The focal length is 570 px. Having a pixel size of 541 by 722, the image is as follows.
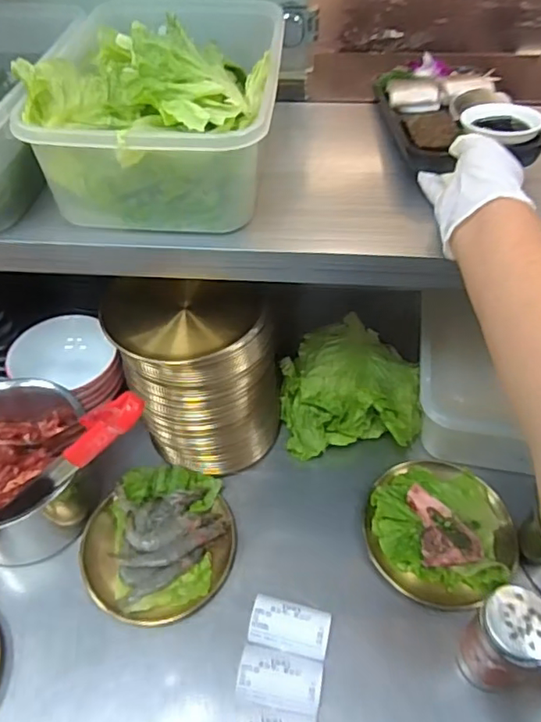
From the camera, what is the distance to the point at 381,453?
72.7 centimetres

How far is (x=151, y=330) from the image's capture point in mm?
584

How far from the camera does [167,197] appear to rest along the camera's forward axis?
49.4 centimetres

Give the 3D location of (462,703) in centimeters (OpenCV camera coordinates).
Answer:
(17.9, 31.9, 55.9)

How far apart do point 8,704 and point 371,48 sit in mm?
907

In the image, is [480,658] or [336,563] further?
[336,563]

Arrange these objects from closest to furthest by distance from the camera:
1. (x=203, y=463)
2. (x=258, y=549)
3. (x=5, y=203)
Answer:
(x=5, y=203) → (x=258, y=549) → (x=203, y=463)

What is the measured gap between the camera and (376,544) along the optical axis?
2.149 feet

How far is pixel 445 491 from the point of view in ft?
2.256

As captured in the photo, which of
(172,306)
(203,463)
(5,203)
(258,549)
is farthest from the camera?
(203,463)

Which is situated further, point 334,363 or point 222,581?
point 334,363

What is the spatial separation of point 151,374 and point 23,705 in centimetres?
33.6

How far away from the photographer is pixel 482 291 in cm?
39.4

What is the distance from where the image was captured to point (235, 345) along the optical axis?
1.962 ft

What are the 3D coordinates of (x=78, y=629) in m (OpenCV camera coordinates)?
(-0.200, 0.277, 0.612)

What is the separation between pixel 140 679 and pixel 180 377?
0.977ft

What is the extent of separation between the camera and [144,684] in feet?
1.905

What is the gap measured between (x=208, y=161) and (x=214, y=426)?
33.5 cm

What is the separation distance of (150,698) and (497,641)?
1.076ft

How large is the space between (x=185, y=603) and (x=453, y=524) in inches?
11.99

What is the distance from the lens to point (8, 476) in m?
0.654

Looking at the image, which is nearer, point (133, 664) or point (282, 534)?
point (133, 664)

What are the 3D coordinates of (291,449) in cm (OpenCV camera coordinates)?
(2.6, 11.0, 72.6)
